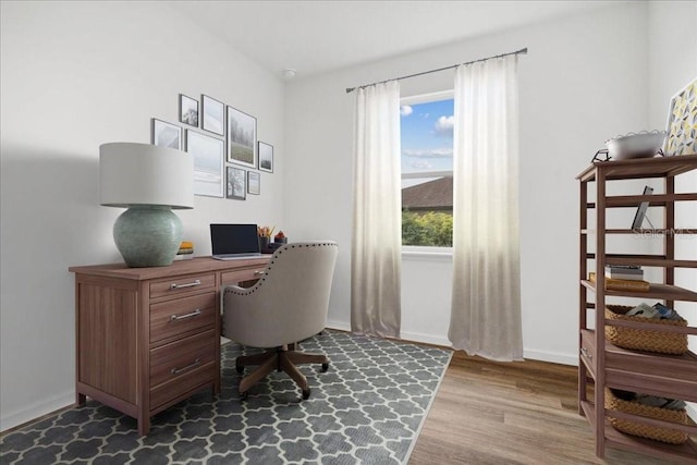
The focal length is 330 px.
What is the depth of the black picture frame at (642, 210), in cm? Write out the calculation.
Edges: (650, 186), (635, 230)
True size: about 21.8 cm
Apparent size = sqrt((650 - 635)^2 + (230 - 186)^2) = 46 px
Distance from the camera = focal length * true size / apparent size = 330 * 21.8 / 46 = 156.4 cm
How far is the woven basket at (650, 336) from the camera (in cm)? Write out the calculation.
Edges: (605, 326), (688, 344)
True size: about 36.6 cm
Apparent size = sqrt((688 - 605)^2 + (344 - 326)^2) = 85 px
Distance from the camera = focal length * true size / apparent size = 330 * 36.6 / 85 = 142.1 cm
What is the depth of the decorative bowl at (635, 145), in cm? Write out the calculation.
Edges: (606, 148), (664, 142)
True size: about 25.2 cm
Apparent size = sqrt((664 - 606)^2 + (148 - 142)^2) = 58 px
Distance from the camera = focal length * true size / apparent size = 330 * 25.2 / 58 = 143.4 cm
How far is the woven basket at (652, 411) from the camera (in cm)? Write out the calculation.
Edges: (605, 408), (688, 422)
True size: about 36.9 cm
Apparent size = sqrt((688 - 605)^2 + (422 - 408)^2) = 84 px
Distance from the camera = focal length * true size / apparent size = 330 * 36.9 / 84 = 145.0 cm
